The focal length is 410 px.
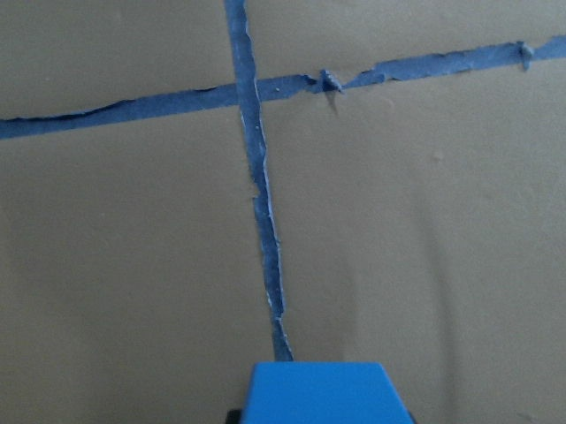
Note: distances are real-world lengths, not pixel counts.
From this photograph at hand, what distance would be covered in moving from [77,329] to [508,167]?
0.213m

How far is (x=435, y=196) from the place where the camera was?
0.612 ft

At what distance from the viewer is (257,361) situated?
190 mm

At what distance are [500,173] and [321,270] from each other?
0.303 ft

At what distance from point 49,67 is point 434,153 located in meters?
0.181

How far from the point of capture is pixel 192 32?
187 mm

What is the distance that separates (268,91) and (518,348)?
0.165m

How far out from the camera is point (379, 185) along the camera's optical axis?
0.187 meters

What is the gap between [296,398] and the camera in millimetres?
134

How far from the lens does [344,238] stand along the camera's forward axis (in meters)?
0.188

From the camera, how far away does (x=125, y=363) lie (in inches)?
7.55

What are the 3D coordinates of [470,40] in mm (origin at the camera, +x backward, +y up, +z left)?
(-184, 77, -84)

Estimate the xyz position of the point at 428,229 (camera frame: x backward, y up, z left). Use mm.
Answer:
(-187, -8, -66)

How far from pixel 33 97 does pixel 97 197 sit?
55mm

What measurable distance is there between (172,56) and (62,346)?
0.145 meters

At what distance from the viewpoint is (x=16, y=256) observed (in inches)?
7.53

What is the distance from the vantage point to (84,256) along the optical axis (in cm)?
19.1

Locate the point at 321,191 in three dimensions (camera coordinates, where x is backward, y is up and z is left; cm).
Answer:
(-18.8, 0.9, -1.7)
